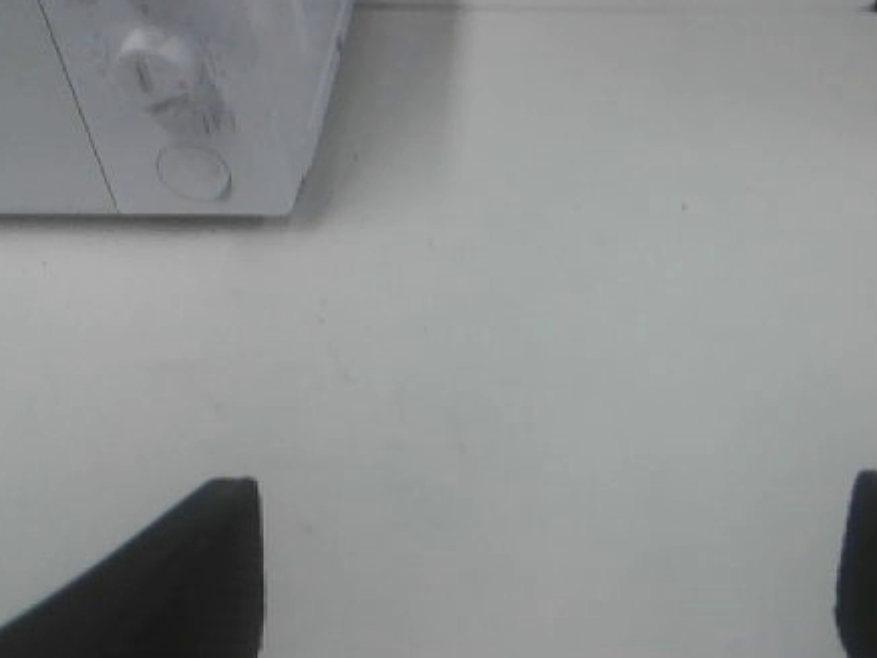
<question>the depth at the round button located at (194, 174) in cm? No need to be exact.</question>
<answer>52 centimeters</answer>
<question>What width must the gripper clear to close on the round button located at (194, 174) in cm? No need to be exact.</question>
<answer>3 centimeters</answer>
<question>What's the camera's distance to the microwave in cm? No need to be exact.</question>
<answer>45 centimeters</answer>
<question>Quick check: how far is the microwave located at (131, 9) from the round button located at (194, 174) in cm? No need to be exact.</question>
<answer>9 centimeters</answer>
